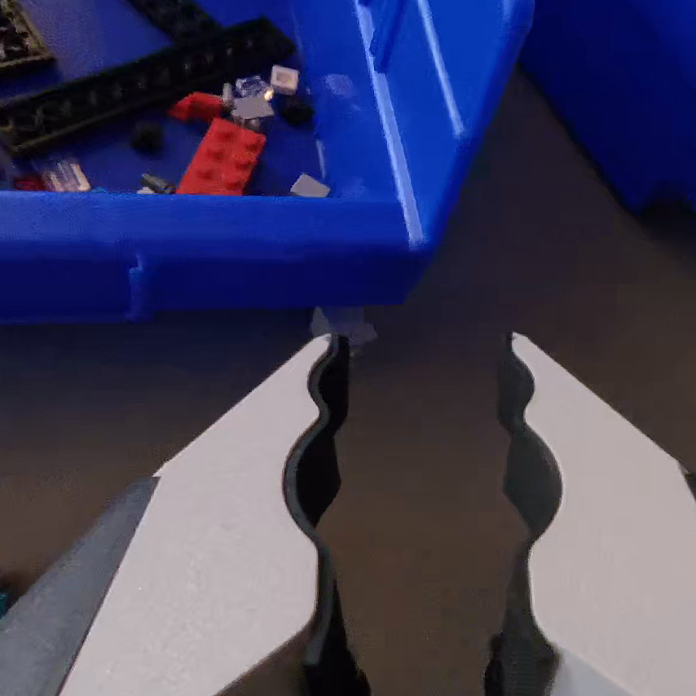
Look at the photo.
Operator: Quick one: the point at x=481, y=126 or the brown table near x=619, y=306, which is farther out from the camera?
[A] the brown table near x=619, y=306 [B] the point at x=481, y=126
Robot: [A] the brown table near x=619, y=306
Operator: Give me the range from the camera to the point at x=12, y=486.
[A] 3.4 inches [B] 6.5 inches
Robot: [B] 6.5 inches
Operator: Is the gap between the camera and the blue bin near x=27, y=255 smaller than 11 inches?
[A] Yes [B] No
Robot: [A] Yes
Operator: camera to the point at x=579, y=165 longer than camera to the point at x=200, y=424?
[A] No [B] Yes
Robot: [B] Yes
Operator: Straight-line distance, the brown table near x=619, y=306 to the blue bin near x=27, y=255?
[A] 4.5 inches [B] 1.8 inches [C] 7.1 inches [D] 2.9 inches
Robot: [C] 7.1 inches
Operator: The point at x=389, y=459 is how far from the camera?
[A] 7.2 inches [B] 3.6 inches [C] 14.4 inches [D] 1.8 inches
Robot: [A] 7.2 inches
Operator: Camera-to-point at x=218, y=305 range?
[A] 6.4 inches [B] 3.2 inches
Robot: [A] 6.4 inches
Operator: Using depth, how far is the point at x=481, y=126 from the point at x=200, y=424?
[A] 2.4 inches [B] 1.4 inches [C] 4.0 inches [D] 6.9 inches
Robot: [C] 4.0 inches
